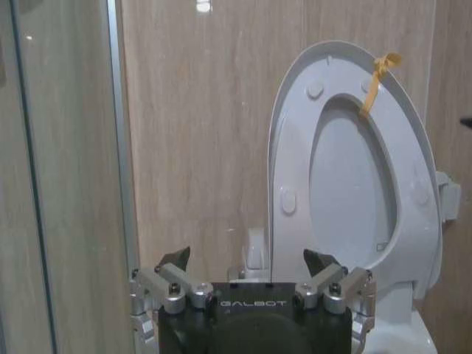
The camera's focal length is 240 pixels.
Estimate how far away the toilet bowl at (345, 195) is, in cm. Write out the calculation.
True size ≈ 38.5 cm
Edges: (268, 191), (440, 202)
Size in pixels = √((440 - 268)² + (202 - 191)²) = 172 px
Distance from the camera = focal length × true size / size in pixels = 240 × 38.5 / 172 = 53.7 cm
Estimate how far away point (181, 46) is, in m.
0.784
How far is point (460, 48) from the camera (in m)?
0.754
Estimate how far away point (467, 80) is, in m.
0.736
